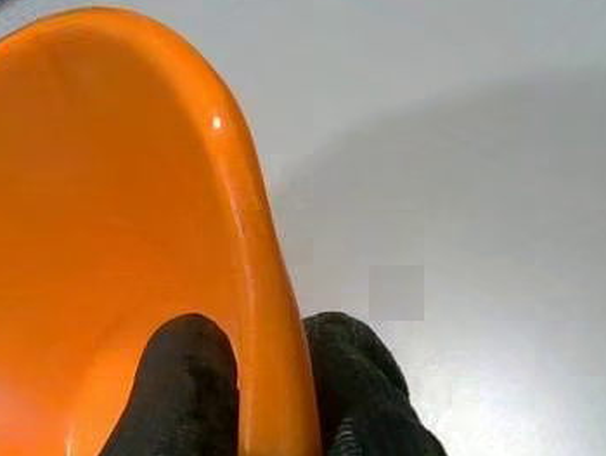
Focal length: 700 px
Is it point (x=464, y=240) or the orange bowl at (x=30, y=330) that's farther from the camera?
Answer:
point (x=464, y=240)
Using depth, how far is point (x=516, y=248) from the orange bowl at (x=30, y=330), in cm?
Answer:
14.1 centimetres
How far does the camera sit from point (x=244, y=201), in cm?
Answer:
7.2 centimetres
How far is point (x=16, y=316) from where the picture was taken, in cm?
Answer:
17.5 centimetres
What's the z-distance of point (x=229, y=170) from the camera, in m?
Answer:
0.073 metres
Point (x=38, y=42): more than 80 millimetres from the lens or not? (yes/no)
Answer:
yes
